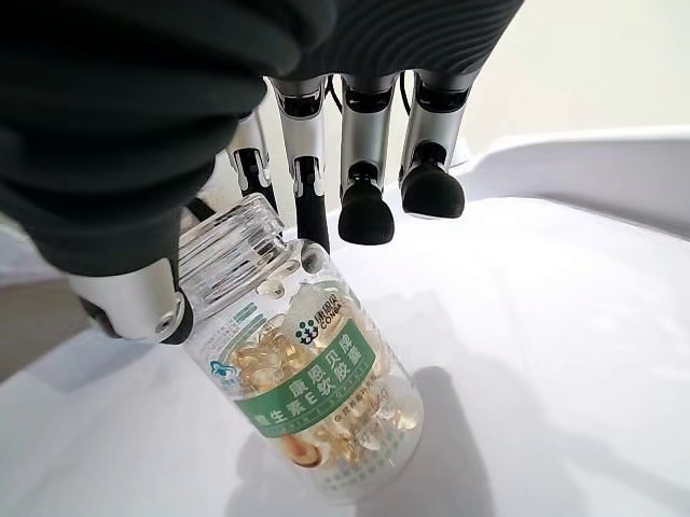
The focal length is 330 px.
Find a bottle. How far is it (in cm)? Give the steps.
Position in the image: (314, 400)
Edges: (203, 223), (380, 483)
Apparent span = sqrt((380 - 203)**2 + (483 - 223)**2) = 315 px
True span ~ 8.6 cm
Depth = focal length * true span / apparent span = 330 * 8.6 / 315 = 9.0 cm
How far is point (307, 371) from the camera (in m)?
0.081
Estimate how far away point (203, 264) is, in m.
0.080
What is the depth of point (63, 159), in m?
0.035
